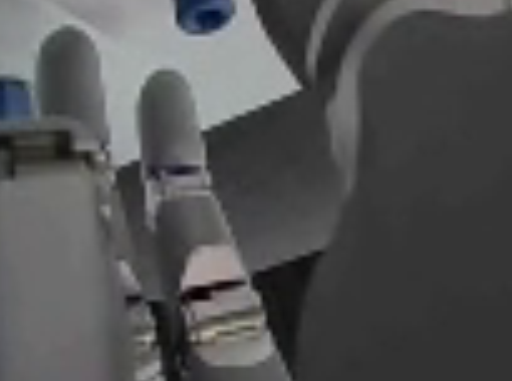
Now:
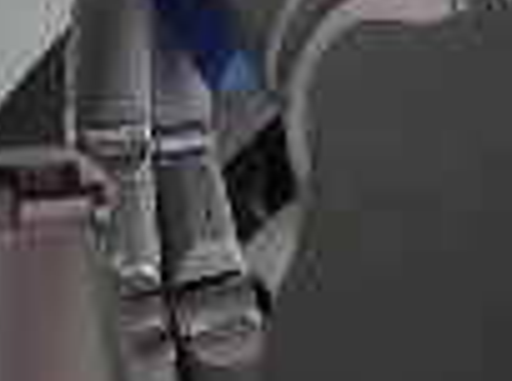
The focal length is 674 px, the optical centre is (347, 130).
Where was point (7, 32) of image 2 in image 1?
[221, 101]
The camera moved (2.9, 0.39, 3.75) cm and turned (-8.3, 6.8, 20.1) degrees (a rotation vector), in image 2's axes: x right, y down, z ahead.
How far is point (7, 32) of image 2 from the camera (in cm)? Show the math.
In image 1: (221, 101)
Lens distortion: too large to triangulate
Depth by eye ≈ 20.3 cm
